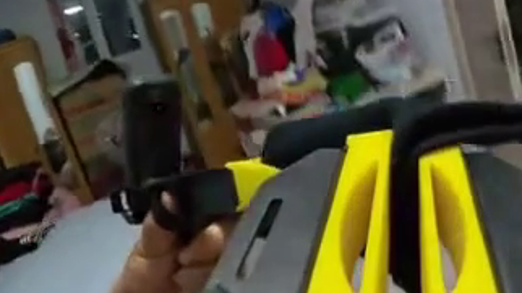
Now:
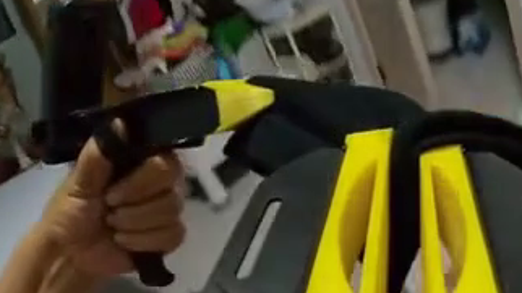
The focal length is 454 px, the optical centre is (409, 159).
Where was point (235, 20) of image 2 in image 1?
[354, 76]
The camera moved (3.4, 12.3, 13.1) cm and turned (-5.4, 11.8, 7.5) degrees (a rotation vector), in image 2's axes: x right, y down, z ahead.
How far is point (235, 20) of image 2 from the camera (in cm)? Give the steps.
Match in image 1: (354, 76)
Lens distortion: too large to triangulate
Depth ≈ 244.8 cm
